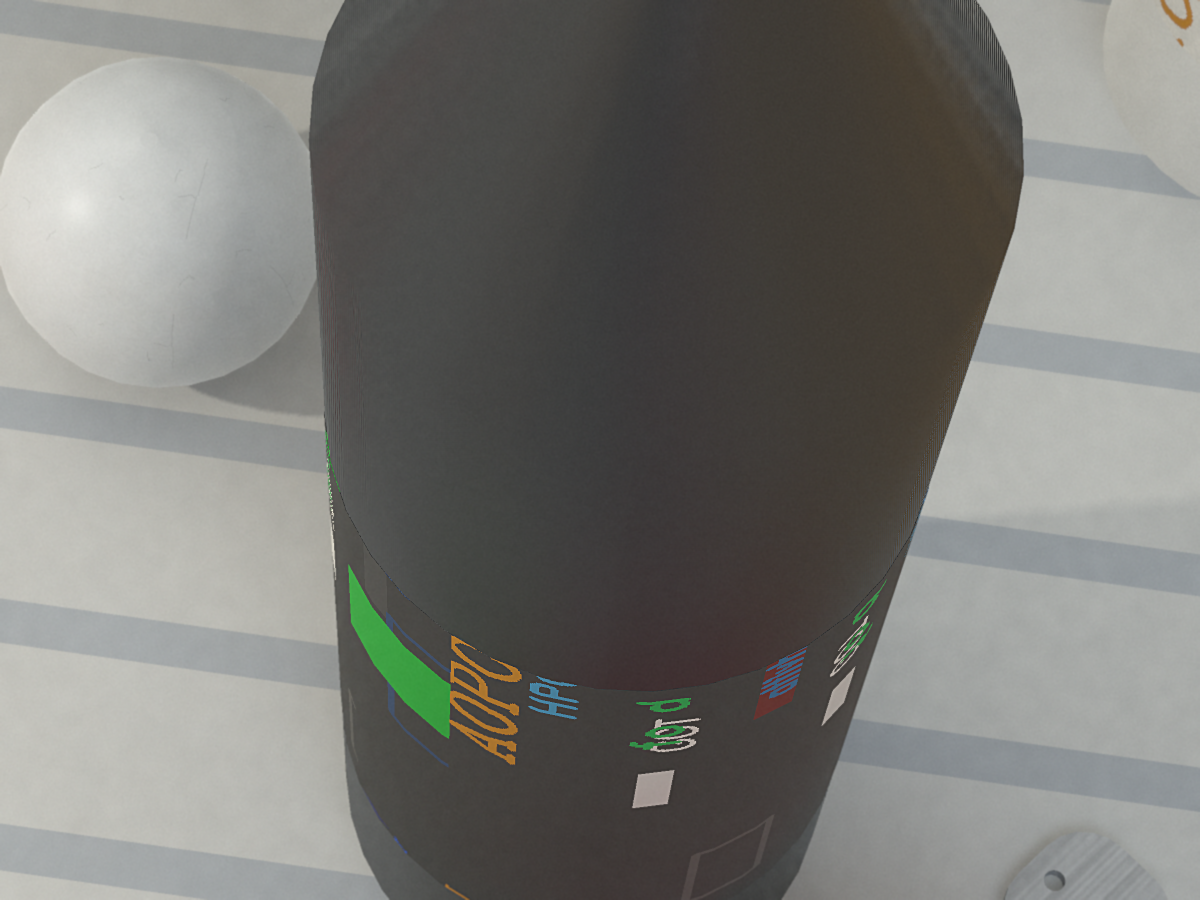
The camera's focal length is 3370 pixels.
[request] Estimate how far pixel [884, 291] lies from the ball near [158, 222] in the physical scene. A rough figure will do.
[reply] About 240 millimeters
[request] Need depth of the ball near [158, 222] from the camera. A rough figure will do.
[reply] About 602 millimeters
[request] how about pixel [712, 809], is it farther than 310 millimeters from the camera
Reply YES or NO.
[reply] YES
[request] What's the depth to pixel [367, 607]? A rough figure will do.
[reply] About 493 millimeters
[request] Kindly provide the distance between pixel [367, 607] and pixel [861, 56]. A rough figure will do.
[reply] About 151 millimeters
